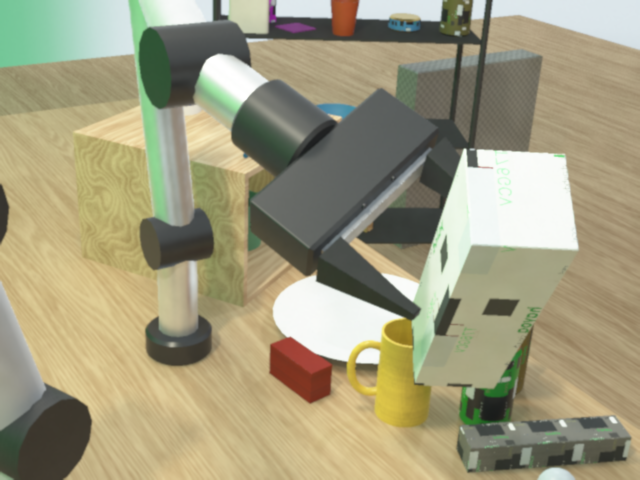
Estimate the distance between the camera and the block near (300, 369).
around 1.105 meters
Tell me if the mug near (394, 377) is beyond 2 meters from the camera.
no
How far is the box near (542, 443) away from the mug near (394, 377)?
around 0.177 meters
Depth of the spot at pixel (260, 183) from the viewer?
around 1.570 meters
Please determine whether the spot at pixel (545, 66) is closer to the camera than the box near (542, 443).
no
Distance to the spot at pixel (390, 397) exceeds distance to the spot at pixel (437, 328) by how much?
around 0.413 meters
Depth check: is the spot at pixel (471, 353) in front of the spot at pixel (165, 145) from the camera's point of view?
yes
